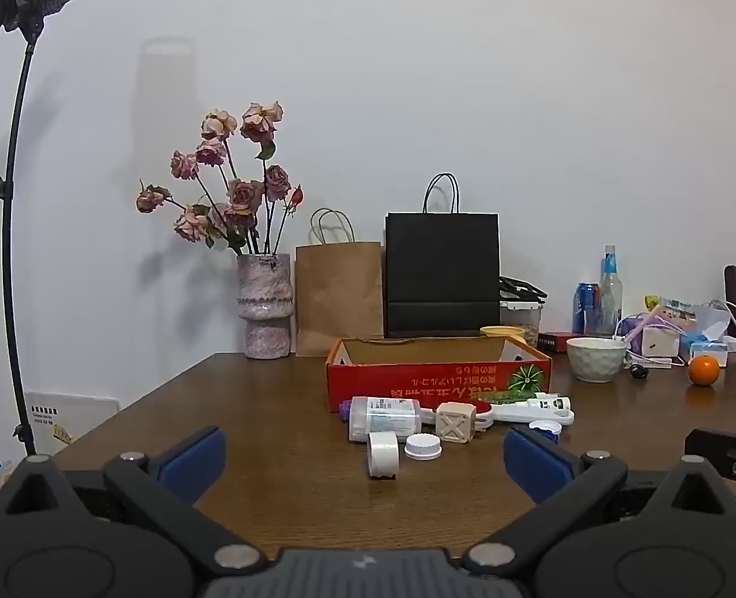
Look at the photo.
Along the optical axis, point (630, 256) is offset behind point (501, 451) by 60 centimetres.
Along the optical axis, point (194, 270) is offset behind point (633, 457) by 68 centimetres.
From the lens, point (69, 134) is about 105 centimetres away.
